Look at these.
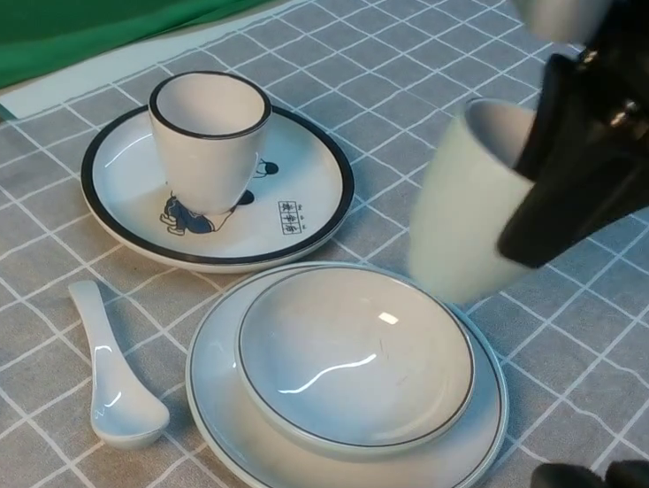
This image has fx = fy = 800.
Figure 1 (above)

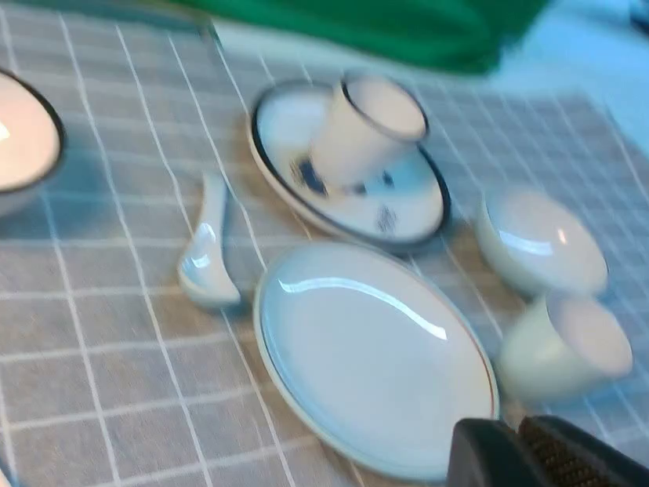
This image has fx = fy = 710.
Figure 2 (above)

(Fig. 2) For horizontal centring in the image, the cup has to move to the left.
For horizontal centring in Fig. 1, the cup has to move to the right.
